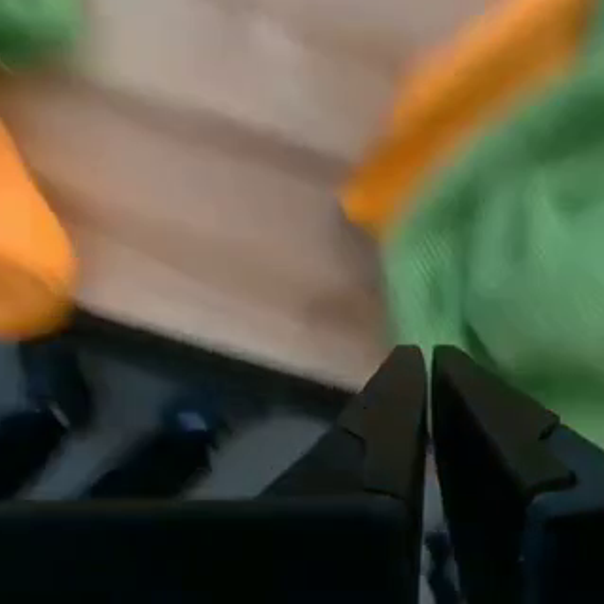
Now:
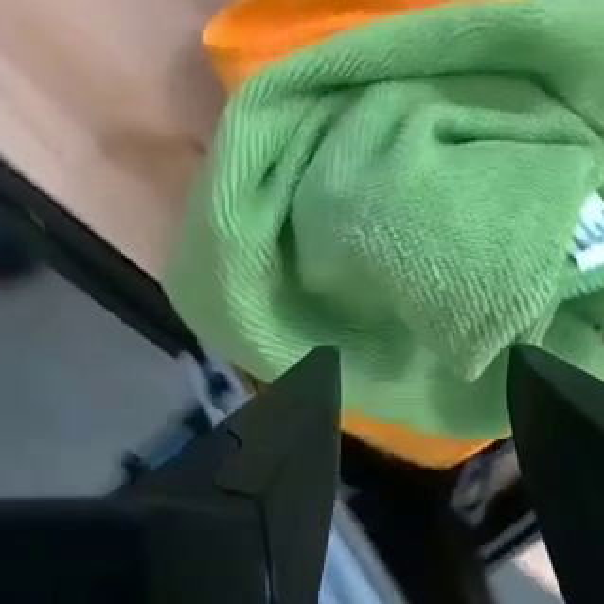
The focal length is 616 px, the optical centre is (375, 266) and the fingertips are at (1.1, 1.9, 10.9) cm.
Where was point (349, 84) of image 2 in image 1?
[470, 205]
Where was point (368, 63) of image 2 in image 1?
[476, 179]
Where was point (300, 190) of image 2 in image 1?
[467, 302]
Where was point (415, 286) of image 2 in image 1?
[593, 342]
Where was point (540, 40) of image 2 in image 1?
out of view
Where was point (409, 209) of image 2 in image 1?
[558, 283]
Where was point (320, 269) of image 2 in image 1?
[511, 355]
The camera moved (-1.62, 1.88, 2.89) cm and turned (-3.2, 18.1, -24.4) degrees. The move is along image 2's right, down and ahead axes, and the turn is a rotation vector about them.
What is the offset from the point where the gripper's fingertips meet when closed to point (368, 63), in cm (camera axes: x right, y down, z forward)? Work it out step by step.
Same point in image 1: (476, 179)
Lens distortion: small
Without the rotation = (476, 179) rotated by (3.2, -18.1, 24.4) degrees = (320, 154)
Shift in y = 154 - 63 = 91 px
Pixels from centre = 154 - 266 = -112 px
Depth = (focal length * move down - pixels from centre * move ahead) / shift = (616 * 1.88 - (-112) * 2.89) / 91 = (1158.08 - (-323.68)) / 91 = 1481.76 / 91 = 16.3 cm
Right of the camera = (x - centre x) * depth / focal length = (368 - 375) * 16.3 / 616 = -0.2 cm
Down from the camera = (y - centre y) * depth / focal length = (63 - 266) * 16.3 / 616 = -5.4 cm
Offset = (right, down, depth) - fingertips = (-0.2, -5.4, 16.3) - (1.1, 1.9, 10.9) = (-1.3, -7.3, 5.4) cm
Between the fingers? no
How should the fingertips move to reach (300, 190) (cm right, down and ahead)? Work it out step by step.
Same point in image 1: (467, 302)
Lens distortion: small
Without the rotation = (467, 302) rotated by (3.2, -18.1, 24.4) degrees = (261, 262)
Shift in y = 262 - 190 = 72 px
Pixels from centre = 262 - 266 = -4 px
Depth = (focal length * move down - pixels from centre * move ahead) / shift = (616 * 1.88 - (-4) * 2.89) / 72 = (1158.08 - (-11.56)) / 72 = 1169.64 / 72 = 16.2 cm
Right of the camera = (x - centre x) * depth / focal length = (300 - 375) * 16.2 / 616 = -2.0 cm
Down from the camera = (y - centre y) * depth / focal length = (190 - 266) * 16.2 / 616 = -2.0 cm
Offset = (right, down, depth) - fingertips = (-2.0, -2.0, 16.2) - (1.1, 1.9, 10.9) = (-3.1, -3.9, 5.3) cm
Between the fingers? no
